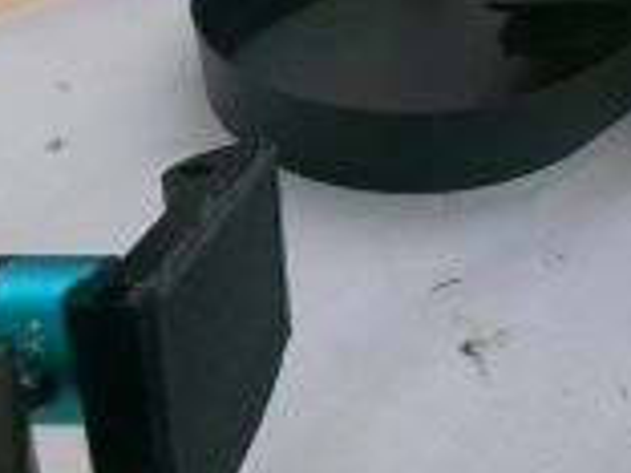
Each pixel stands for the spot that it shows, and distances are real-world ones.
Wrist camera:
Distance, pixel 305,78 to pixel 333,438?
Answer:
~14.8 cm
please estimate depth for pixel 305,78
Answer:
~31.4 cm
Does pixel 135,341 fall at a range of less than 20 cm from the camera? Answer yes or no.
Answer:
yes
